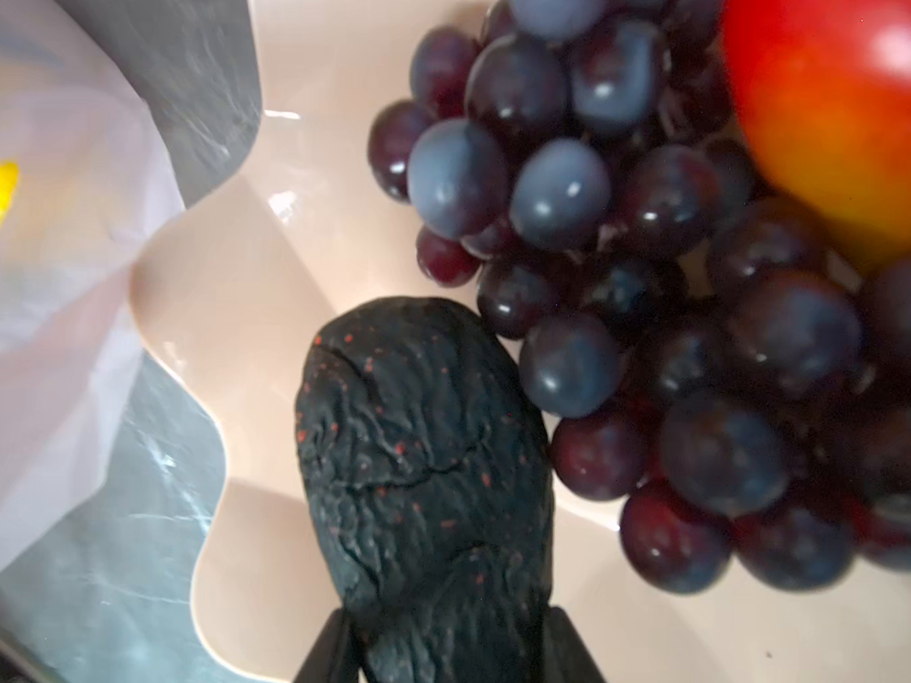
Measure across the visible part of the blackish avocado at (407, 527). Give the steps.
Physical span: about 4.5 cm
Edges: (321, 547), (551, 495)
Apparent span = sqrt((551 - 321)^2 + (547 - 495)^2) = 236 px
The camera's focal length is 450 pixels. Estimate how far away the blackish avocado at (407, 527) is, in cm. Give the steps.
Distance from the camera = focal length * physical span / apparent span = 450 * 4.5 / 236 = 8.6 cm
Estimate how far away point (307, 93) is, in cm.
12.2
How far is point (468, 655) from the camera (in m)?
0.078
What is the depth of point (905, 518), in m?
0.073
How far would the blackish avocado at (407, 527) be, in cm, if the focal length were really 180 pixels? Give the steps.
Distance from the camera = focal length * physical span / apparent span = 180 * 4.5 / 236 = 3.4 cm
